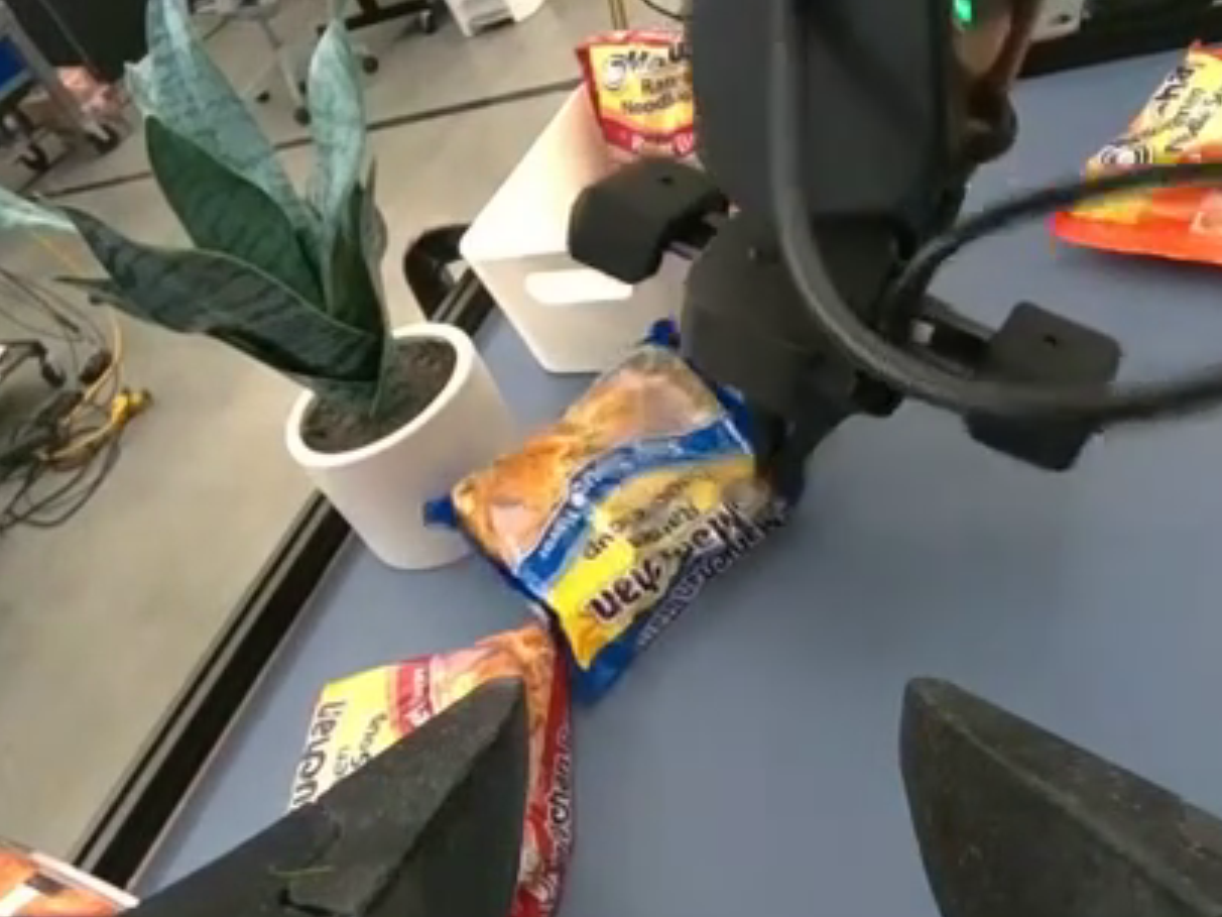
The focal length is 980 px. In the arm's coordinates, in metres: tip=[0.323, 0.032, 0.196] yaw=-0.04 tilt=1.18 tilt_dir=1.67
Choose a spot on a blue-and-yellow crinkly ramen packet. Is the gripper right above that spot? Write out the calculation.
Blue-and-yellow crinkly ramen packet: at (624, 506)
Spot straight below the gripper: below the image
Gap right in the image: about -0.069 m
Gap up in the image: about 0.238 m
Image right, in the arm's axes = (cos(yaw), sin(yaw)) = (cos(-0.04), sin(-0.04)) = (0.999, -0.040)
Image up, in the arm's axes = (-sin(yaw), cos(yaw)) = (0.040, 0.999)
Move = gap right * image right + gap up * image up = -0.069 * (0.999, -0.040) + 0.238 * (0.040, 0.999) = (-0.059, 0.241) m
Goal = tip + move = (0.323, 0.032) + (-0.059, 0.241) = (0.264, 0.273) m
Length of the move = sqrt((-0.059)^2 + 0.241^2) = 0.248 m
Lined up (within 0.02 m)? 0.248 >= 0.02, so no
